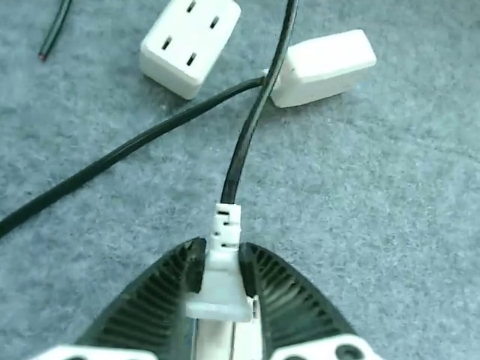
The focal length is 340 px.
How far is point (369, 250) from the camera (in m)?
0.17
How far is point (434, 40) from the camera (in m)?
0.22
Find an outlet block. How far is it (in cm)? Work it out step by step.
Pixel: (191, 45)
Edge pixels: (157, 19), (219, 55)
Apparent size = sqrt((219 - 157)**2 + (55 - 19)**2) = 72 px
Physical size ~ 2.9 cm
Depth = focal length * physical size / apparent size = 340 * 2.9 / 72 = 13.7 cm
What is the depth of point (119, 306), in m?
0.09
